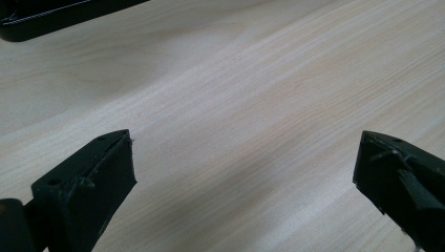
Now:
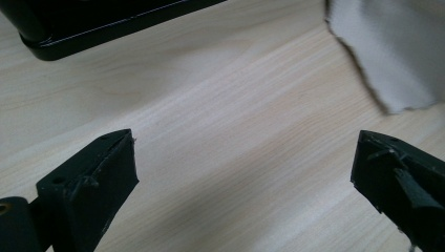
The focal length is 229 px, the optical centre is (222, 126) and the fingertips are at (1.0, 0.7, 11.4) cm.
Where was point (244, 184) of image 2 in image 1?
[233, 181]
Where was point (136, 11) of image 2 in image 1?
out of view
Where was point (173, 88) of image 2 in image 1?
[158, 76]
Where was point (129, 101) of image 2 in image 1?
[108, 89]
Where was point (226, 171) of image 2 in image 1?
[214, 168]
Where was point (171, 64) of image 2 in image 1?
[156, 49]
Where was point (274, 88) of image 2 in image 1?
[268, 77]
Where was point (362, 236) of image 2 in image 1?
[358, 237]
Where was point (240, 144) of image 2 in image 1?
[231, 138]
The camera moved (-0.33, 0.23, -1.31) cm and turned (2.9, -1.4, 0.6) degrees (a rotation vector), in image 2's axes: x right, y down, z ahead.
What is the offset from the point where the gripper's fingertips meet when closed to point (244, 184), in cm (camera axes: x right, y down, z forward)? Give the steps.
In image 1: (233, 181)
Lens distortion: small
With the camera's turn undone = (233, 181) rotated by (-2.9, 1.4, -0.6) degrees = (239, 193)
Parallax in y = 193 - 184 = 9 px, too small to triangulate
Estimated depth ≈ 14.4 cm
Right of the camera = (x - centre x) * depth / focal length = (244 - 222) * 14.4 / 229 = 1.4 cm
Down from the camera = (y - centre y) * depth / focal length = (184 - 126) * 14.4 / 229 = 3.6 cm
From the fingertips = (right, down, depth) - fingertips = (1.4, 3.6, 14.4) - (1.0, 0.7, 11.4) = (0.4, 2.9, 3.0) cm
Between the fingers? no
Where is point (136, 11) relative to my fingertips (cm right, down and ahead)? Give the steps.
In image 1: out of view, so can't triangulate
Estimated depth ≈ 16.9 cm
Right of the camera = (x - centre x) * depth / focal length = (136 - 222) * 16.9 / 229 = -6.3 cm
Down from the camera = (y - centre y) * depth / focal length = (11 - 126) * 16.9 / 229 = -8.5 cm
From the fingertips = (right, down, depth) - fingertips = (-6.3, -8.5, 16.9) - (1.0, 0.7, 11.4) = (-7.3, -9.2, 5.5) cm
Between the fingers? no
